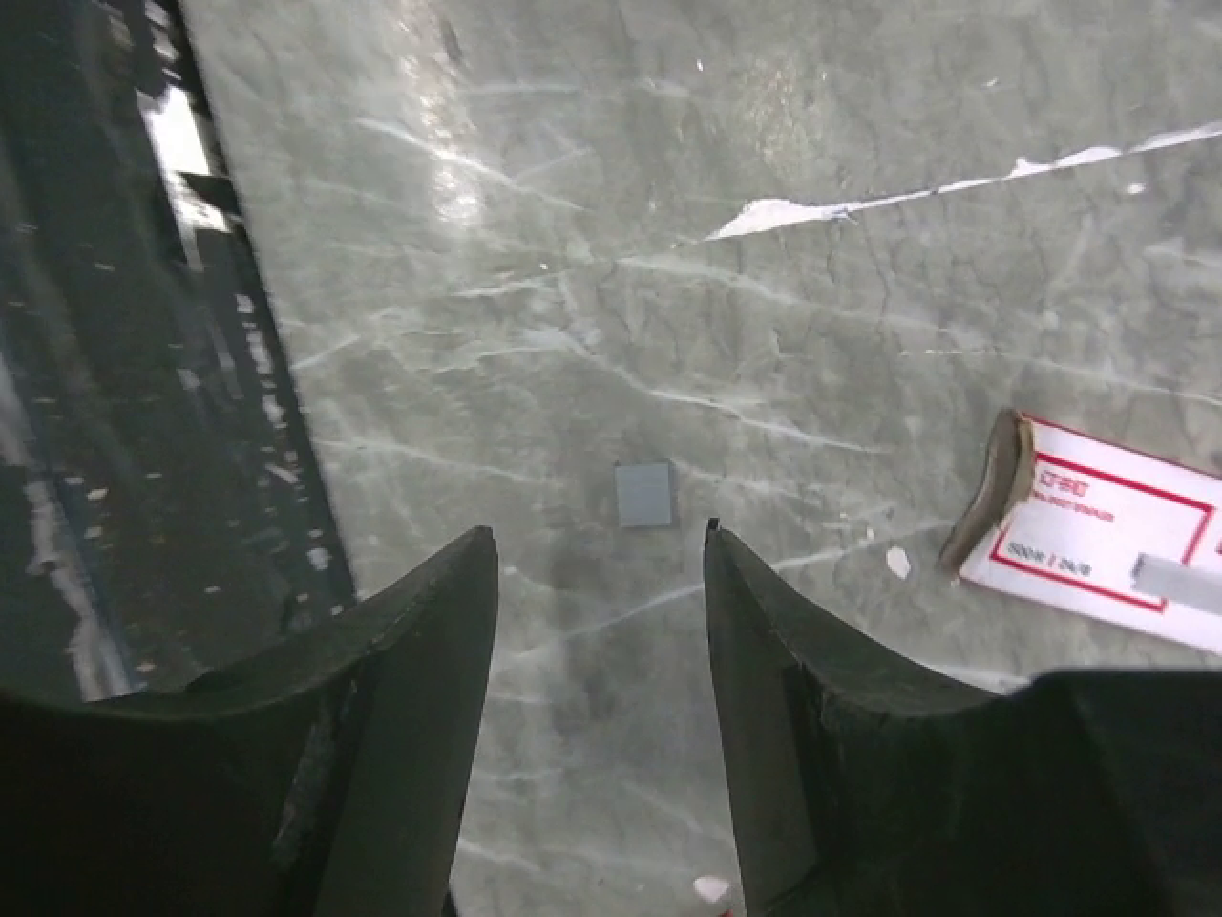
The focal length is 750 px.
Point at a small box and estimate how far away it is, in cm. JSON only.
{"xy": [642, 486], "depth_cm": 17.4}
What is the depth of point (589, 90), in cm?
16.0
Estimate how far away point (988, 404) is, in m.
0.17
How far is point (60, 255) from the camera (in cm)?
16.9
